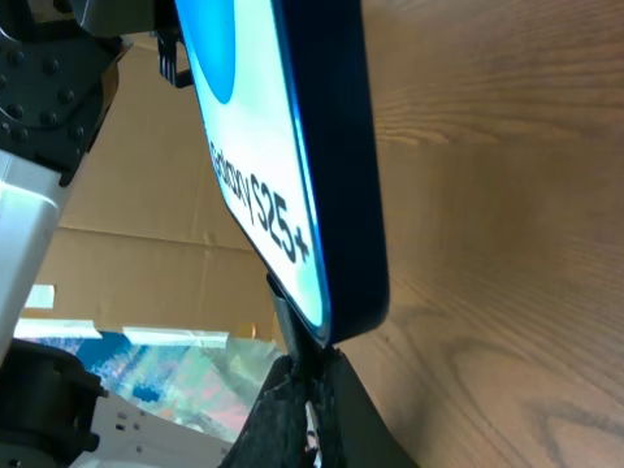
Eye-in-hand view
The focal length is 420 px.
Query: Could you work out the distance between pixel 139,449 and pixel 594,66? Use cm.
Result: Straight line: 48.4 centimeters.
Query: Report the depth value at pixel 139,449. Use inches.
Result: It's about 14.2 inches away.
